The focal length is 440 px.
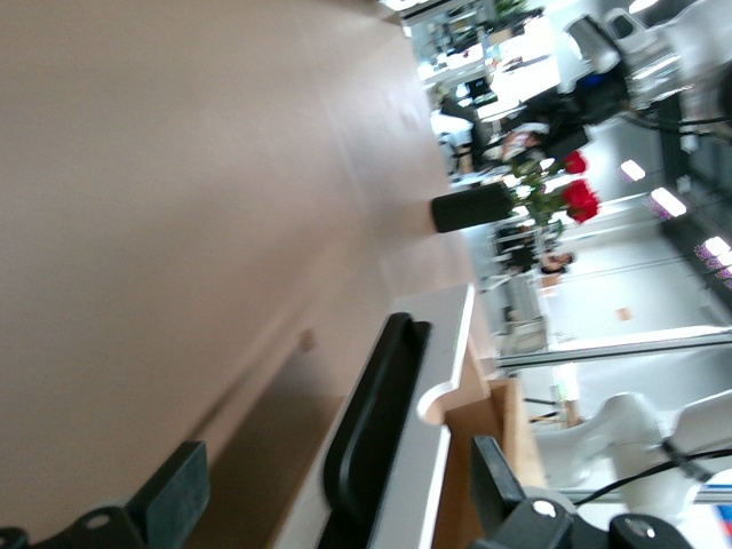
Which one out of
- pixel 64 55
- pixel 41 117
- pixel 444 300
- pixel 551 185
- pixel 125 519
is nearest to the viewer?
pixel 125 519

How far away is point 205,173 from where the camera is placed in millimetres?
393

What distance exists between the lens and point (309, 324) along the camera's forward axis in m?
0.506

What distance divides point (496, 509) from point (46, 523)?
9.65 inches

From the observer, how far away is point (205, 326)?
14.22 inches

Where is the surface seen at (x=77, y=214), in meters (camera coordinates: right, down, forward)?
(-0.187, -0.041, 0.280)

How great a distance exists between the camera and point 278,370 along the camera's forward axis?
0.439 meters

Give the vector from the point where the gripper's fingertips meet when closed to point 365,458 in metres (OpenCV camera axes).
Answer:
(0.008, 0.032, 0.069)

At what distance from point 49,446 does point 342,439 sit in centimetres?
16.2

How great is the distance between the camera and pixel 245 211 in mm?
437

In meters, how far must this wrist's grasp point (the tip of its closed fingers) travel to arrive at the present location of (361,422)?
0.081

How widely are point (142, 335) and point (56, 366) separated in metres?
0.059

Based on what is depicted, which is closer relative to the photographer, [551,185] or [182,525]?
[182,525]

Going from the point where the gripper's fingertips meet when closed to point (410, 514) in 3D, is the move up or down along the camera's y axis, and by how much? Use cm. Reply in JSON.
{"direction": "down", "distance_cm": 5.2}

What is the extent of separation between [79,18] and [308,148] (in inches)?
11.88

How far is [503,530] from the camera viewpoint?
9.7 cm

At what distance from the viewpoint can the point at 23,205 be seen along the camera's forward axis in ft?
0.829

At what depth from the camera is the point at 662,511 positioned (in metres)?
0.748

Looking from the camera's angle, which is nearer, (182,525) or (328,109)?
(182,525)

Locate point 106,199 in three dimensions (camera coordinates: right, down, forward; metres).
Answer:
(-0.179, -0.054, 0.300)

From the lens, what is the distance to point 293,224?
0.514 meters

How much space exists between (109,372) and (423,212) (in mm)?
884

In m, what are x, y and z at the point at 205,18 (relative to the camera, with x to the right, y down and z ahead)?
(-0.163, -0.258, 0.434)

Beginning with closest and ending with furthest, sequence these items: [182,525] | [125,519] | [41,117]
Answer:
[125,519], [182,525], [41,117]

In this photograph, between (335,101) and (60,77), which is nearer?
(60,77)

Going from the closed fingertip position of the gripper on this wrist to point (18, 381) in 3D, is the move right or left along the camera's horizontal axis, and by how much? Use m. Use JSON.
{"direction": "left", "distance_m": 0.177}

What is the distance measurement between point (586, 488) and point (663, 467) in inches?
5.95
